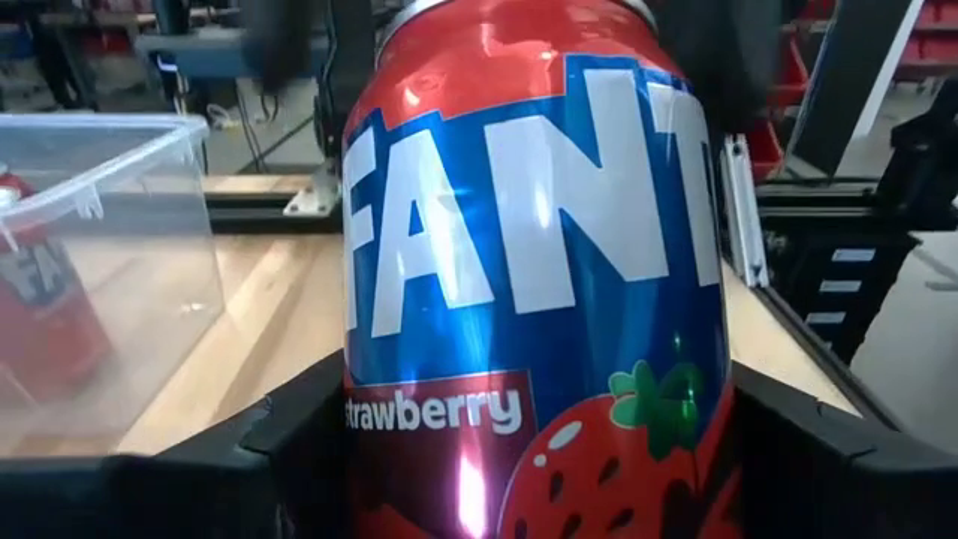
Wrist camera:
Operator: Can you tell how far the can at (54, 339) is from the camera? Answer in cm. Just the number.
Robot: 23.8
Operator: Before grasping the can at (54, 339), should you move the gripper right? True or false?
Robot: false
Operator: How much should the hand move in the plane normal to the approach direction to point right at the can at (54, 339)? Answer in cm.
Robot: 22.3 to the left, then 5.6 down
